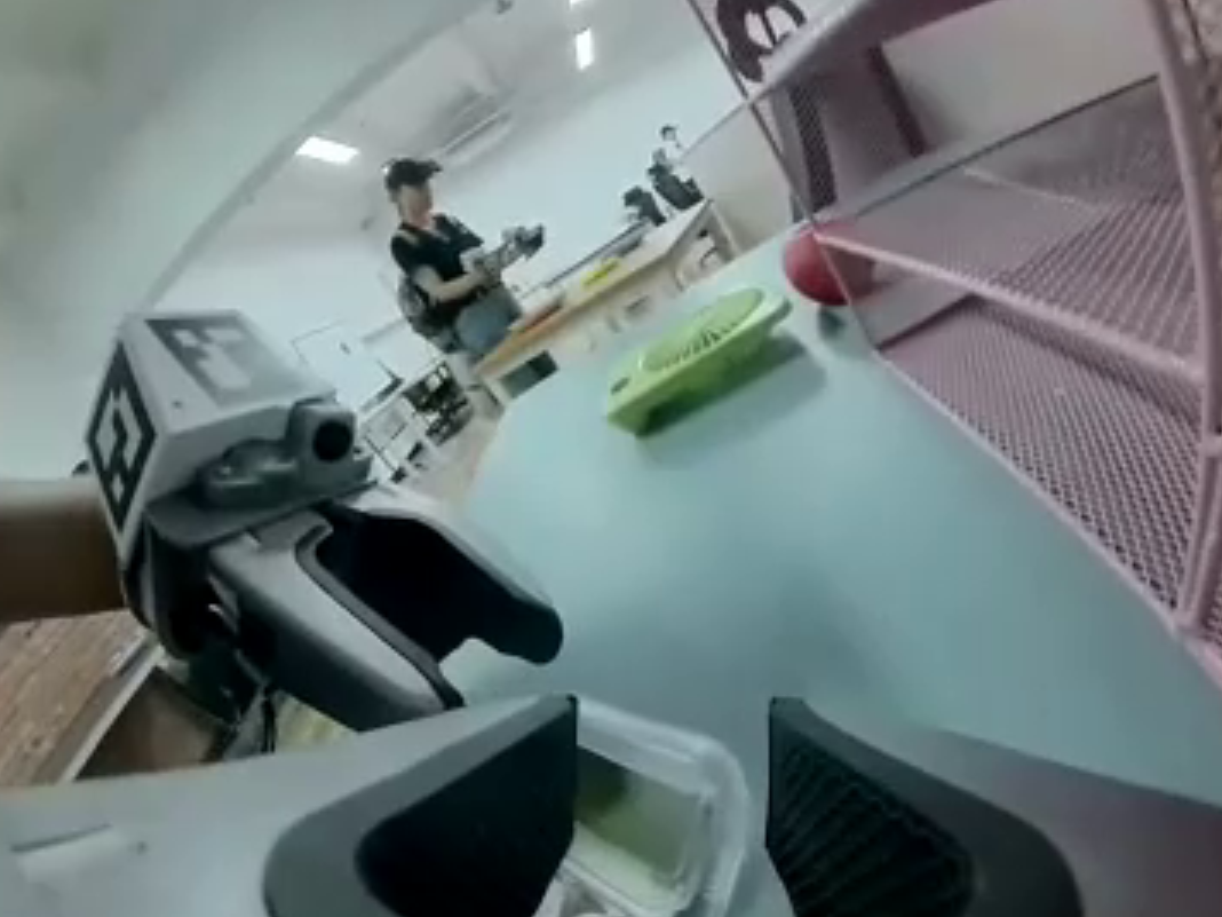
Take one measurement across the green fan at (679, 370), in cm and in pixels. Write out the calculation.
Actual span ≈ 15.6 cm
Endpoints: (608, 416), (788, 302)
Span in pixels = √((788 - 608)² + (416 - 302)²) = 213 px
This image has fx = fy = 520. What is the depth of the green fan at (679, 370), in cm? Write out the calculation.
Distance = focal length × actual span / span in pixels = 520 × 15.6 / 213 = 38.1 cm
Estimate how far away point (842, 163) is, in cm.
76.7
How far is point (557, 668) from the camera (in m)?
0.237
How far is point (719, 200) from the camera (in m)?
2.213
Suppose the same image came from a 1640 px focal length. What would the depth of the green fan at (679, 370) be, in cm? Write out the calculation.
Distance = focal length × actual span / span in pixels = 1640 × 15.6 / 213 = 120.1 cm
